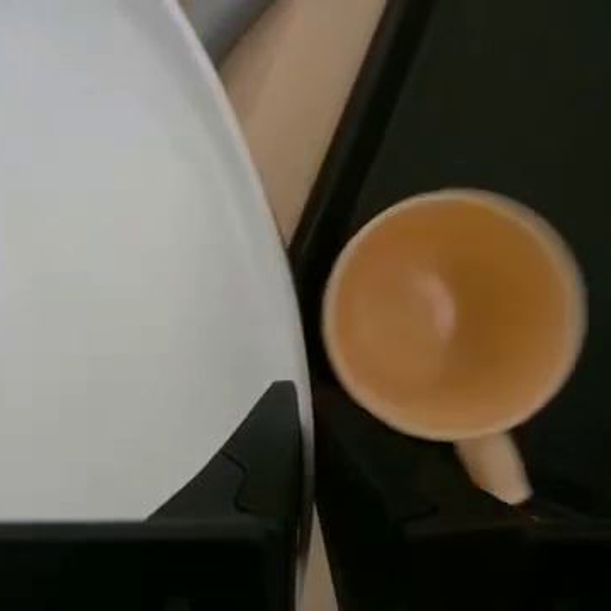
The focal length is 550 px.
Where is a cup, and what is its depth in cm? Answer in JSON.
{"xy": [455, 313], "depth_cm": 24.5}
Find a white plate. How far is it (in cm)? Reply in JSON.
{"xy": [2, 316], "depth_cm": 14.1}
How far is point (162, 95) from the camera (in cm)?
11.4
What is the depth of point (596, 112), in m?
0.27
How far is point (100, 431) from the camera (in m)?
0.13
